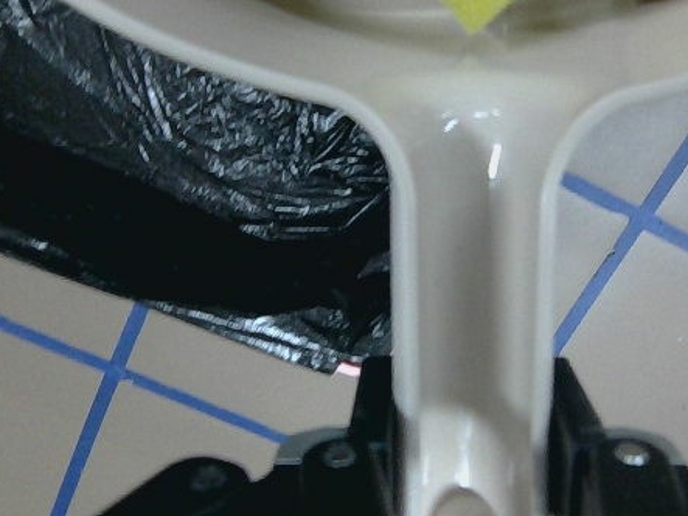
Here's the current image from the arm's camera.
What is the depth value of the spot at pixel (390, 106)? Roughly 13.8 centimetres.
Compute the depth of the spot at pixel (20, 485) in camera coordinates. Roughly 48.5 centimetres.
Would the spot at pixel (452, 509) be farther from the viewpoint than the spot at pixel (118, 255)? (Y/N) N.
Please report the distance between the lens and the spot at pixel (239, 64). Roughly 13.7 centimetres.
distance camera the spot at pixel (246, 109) Roughly 36.8 centimetres.
